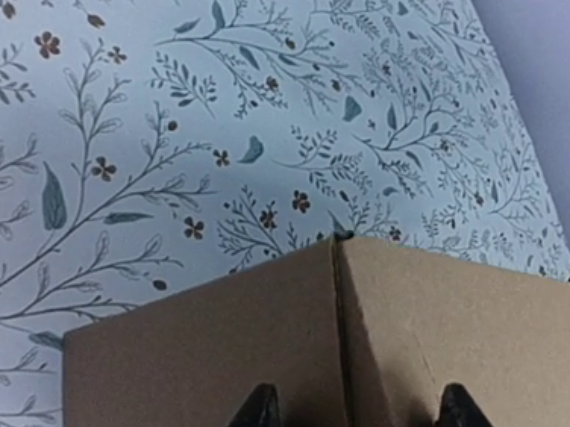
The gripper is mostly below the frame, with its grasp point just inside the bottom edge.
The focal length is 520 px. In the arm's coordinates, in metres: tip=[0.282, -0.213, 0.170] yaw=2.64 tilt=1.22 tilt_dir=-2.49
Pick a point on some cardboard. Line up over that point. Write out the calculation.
Cardboard: pixel (360, 326)
Going straight down, the gripper lands at: (359, 410)
Offset right in the image ≈ -0.008 m
Offset up in the image ≈ 0.015 m
Image right, in the arm's axes = (cos(yaw), sin(yaw)) = (cos(2.64), sin(2.64)) = (-0.877, 0.481)
Image up, in the arm's axes = (-sin(yaw), cos(yaw)) = (-0.481, -0.877)
Move = offset right * image right + offset up * image up = -0.008 * (-0.877, 0.481) + 0.015 * (-0.481, -0.877) = (0.000, -0.017) m
Target = tip + move = (0.282, -0.213) + (0.000, -0.017) = (0.282, -0.230) m
Distance to move = sqrt(0.000^2 + (-0.017)^2) = 0.017 m
Lined up to begin with (within 0.02 m)? 0.017 < 0.02, so yes
